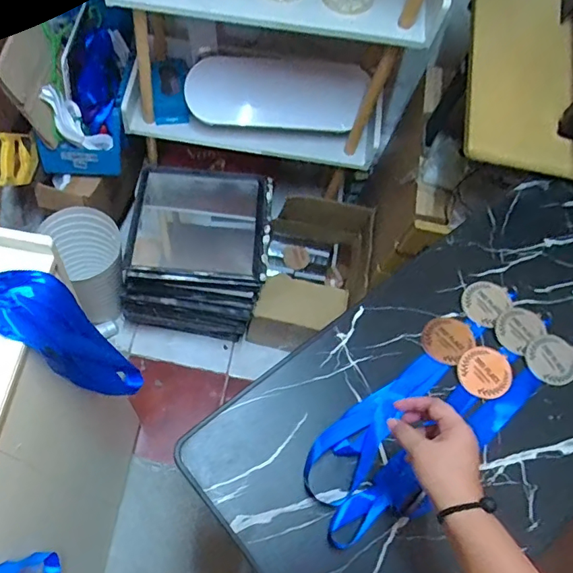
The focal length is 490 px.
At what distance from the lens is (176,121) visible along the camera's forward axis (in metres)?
1.284

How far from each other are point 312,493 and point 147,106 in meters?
1.050

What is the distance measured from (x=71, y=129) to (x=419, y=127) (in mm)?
861

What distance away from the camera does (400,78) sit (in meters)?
1.537

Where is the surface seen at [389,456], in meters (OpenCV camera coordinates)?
(0.138, 0.238, 0.673)

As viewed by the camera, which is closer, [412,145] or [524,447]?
[524,447]

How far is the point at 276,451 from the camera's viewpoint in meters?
0.642

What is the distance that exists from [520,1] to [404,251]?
0.495 metres

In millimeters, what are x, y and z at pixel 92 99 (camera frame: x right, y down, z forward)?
(-513, -474, 1281)

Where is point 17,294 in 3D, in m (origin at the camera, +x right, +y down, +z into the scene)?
(-0.322, 0.010, 0.537)

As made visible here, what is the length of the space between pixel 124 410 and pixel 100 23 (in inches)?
42.28

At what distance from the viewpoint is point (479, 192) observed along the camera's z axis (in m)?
1.128

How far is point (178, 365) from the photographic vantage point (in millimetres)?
1412

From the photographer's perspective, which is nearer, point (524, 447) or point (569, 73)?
point (524, 447)

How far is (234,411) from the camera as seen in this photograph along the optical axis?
0.652m

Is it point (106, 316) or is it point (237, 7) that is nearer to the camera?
point (237, 7)

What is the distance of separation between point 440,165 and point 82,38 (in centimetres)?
96.7

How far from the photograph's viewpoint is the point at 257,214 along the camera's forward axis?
1.384 m

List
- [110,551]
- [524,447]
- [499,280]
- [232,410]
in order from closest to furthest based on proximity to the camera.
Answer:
[232,410]
[524,447]
[499,280]
[110,551]

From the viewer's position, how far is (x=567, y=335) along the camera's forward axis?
831 mm

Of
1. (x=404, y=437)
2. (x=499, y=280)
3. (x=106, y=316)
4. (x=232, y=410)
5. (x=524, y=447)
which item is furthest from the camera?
(x=106, y=316)

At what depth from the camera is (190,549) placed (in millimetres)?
1139

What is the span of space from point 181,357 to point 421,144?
2.725ft
